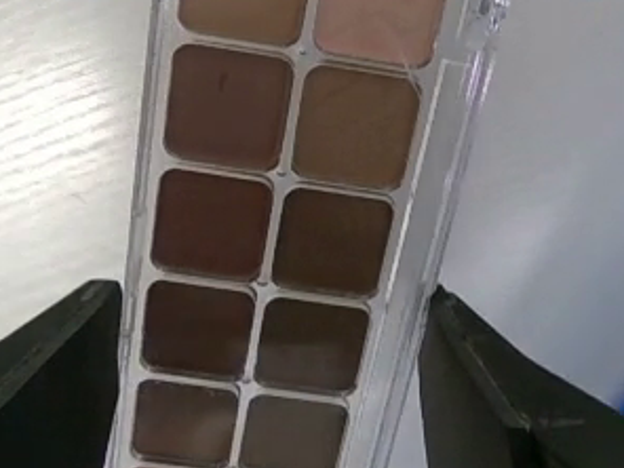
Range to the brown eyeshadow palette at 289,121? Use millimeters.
The depth is 131 mm.
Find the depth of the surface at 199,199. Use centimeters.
13.7 cm or so.
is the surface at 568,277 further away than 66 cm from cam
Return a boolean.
False
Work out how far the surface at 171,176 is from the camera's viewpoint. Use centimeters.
13.6 cm, roughly.
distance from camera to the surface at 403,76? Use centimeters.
About 12.9 cm.
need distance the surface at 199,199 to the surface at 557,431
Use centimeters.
I'd say 7.3 cm.
